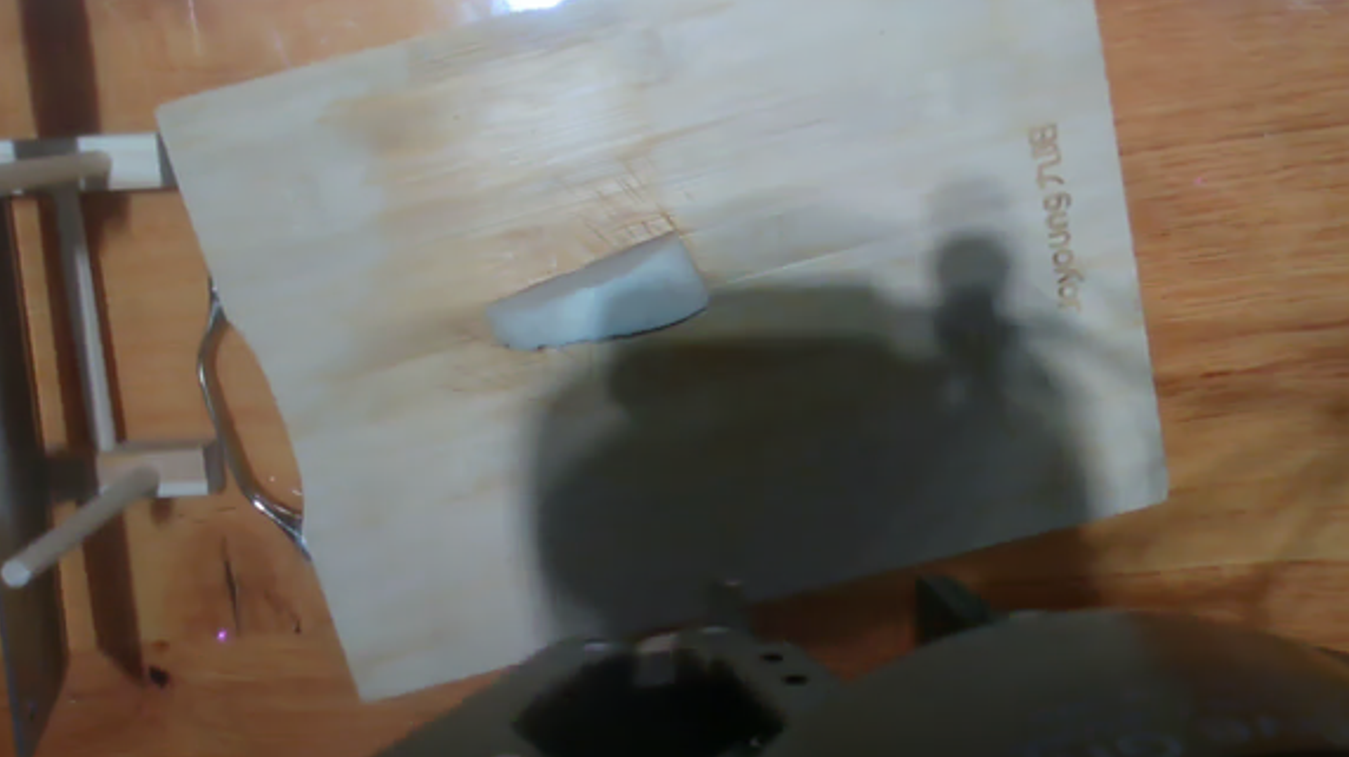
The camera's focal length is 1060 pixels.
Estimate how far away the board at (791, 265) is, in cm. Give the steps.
Physical size ≈ 32.3 cm
Endpoints: (275, 394), (1122, 183)
Apparent size = √((1122 - 275)² + (394 - 183)²) = 873 px
Depth = focal length × physical size / apparent size = 1060 × 32.3 / 873 = 39.2 cm
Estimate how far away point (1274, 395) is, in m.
0.430
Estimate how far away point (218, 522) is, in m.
0.429
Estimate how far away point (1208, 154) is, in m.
0.409
